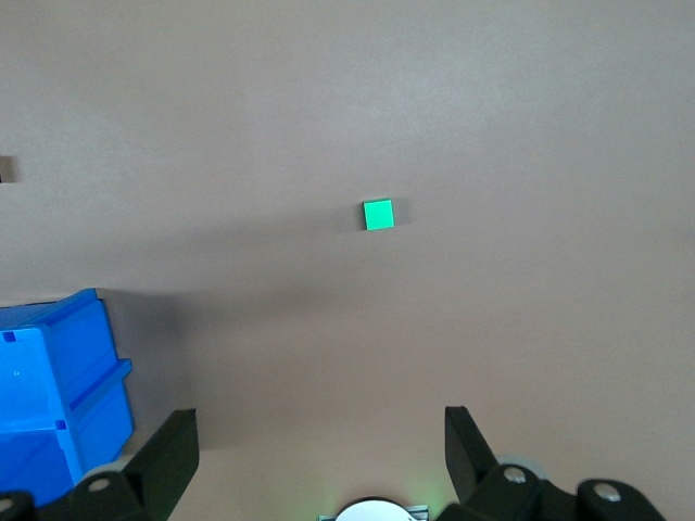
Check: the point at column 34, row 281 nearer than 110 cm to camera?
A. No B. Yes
B
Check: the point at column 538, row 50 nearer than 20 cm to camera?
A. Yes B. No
B
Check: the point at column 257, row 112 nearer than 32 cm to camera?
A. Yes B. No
B
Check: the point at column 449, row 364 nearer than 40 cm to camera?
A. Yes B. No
B
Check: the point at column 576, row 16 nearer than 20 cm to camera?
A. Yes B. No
B
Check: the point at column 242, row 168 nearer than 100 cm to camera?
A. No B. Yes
B
